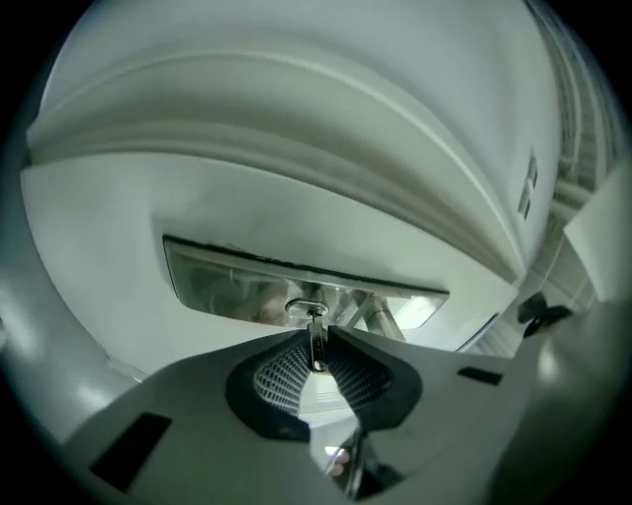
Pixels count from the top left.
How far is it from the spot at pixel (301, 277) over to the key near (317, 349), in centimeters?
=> 5.7cm
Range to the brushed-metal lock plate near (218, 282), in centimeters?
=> 10.0cm
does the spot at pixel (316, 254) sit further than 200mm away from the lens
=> no
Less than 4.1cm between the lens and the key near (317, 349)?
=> no
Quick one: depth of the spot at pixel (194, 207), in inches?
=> 3.2in
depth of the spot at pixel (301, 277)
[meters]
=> 0.109m
